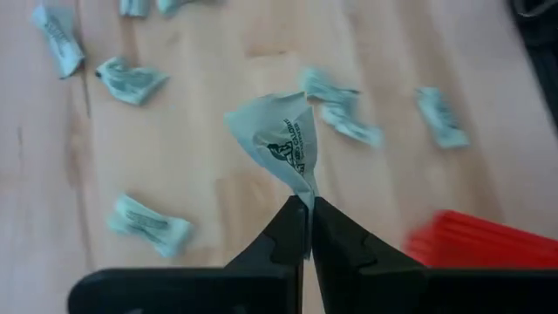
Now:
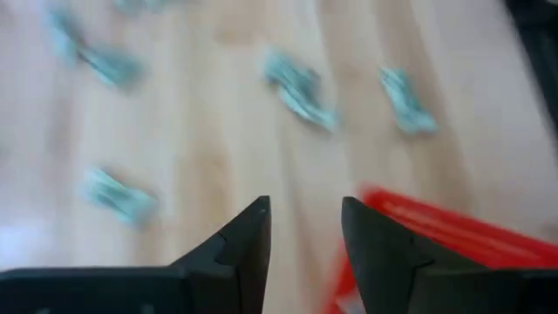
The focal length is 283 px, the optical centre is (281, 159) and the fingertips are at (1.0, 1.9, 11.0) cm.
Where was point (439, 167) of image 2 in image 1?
[472, 179]
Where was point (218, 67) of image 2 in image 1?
[250, 82]
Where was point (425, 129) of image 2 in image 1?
[458, 144]
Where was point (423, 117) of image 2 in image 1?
[456, 133]
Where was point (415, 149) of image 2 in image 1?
[450, 163]
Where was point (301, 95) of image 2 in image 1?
[343, 113]
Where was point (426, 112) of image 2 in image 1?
[459, 128]
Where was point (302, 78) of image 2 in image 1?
[342, 96]
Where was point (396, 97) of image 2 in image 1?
[431, 115]
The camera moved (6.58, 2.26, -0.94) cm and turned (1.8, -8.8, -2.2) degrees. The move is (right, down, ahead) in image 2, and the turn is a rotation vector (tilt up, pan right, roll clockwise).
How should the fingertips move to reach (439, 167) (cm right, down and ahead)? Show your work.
In image 1: (472, 179)
Lens distortion: small
With the camera's turn undone = (472, 179) rotated by (-1.8, 8.8, 2.2) degrees = (543, 200)
Parallax in x = 543 - 439 = 104 px
Pixels from centre = 543 - 281 = 262 px
Depth = (focal length × move right - pixels from centre × move ahead) / parallax = (283 × 6.58 - 262 × (-0.94)) / 104 = (1862.14 - (-246.28)) / 104 = 2108.42 / 104 = 20.3 cm
Right of the camera = (x - centre x) × depth / focal length = (439 - 281) × 20.3 / 283 = 11.3 cm
Down from the camera = (y - centre y) × depth / focal length = (167 - 159) × 20.3 / 283 = 0.6 cm
From the fingertips = (right, down, depth) - fingertips = (11.3, 0.6, 20.3) - (1.0, 1.9, 11.0) = (10.3, -1.3, 9.3) cm
Between the fingers? no
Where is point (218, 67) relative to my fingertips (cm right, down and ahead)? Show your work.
In image 1: (250, 82)
Lens distortion: small
With the camera's turn undone = (250, 82) rotated by (-1.8, 8.8, 2.2) degrees = (296, 91)
Parallax in x = 296 - 218 = 78 px
Pixels from centre = 296 - 281 = 15 px
Depth = (focal length × move right - pixels from centre × move ahead) / parallax = (283 × 6.58 - 15 × (-0.94)) / 78 = (1862.14 - (-14.1)) / 78 = 1876.24 / 78 = 24.1 cm
Right of the camera = (x - centre x) × depth / focal length = (218 - 281) × 24.1 / 283 = -5.4 cm
Down from the camera = (y - centre y) × depth / focal length = (67 - 159) × 24.1 / 283 = -7.8 cm
From the fingertips = (right, down, depth) - fingertips = (-5.4, -7.8, 24.1) - (1.0, 1.9, 11.0) = (-6.4, -9.7, 13.1) cm
Between the fingers? no
